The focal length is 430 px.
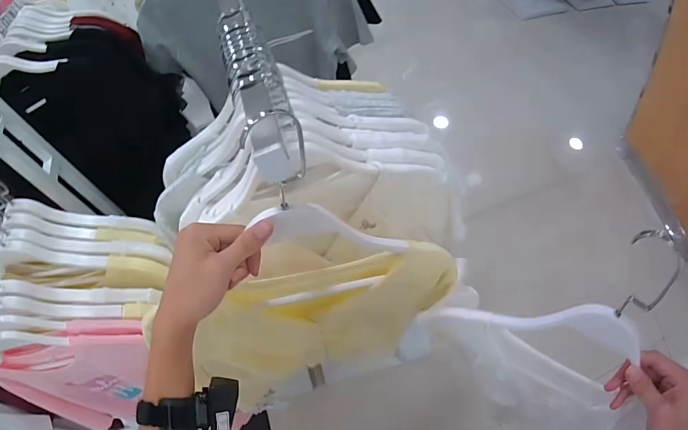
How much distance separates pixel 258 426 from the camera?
130.0 cm

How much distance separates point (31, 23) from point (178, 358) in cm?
76.8

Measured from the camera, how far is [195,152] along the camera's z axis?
0.58 meters

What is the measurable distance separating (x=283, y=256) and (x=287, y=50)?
16.87 inches

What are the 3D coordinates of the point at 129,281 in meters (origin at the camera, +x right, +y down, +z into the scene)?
(-0.311, 0.094, 0.559)

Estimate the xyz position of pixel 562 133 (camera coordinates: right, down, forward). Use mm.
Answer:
(1693, -653, 2926)

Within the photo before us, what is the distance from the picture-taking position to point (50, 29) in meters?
0.64

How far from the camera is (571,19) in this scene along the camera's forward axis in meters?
2.01

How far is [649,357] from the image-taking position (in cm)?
32.3

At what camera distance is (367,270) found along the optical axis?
471mm

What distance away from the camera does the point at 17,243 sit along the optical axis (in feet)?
1.62

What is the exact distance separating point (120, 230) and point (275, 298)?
1.005 ft

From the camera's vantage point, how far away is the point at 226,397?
37.3 centimetres

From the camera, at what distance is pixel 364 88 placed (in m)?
0.61

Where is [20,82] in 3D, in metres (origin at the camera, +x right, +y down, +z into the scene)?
(-0.611, -0.288, 0.629)
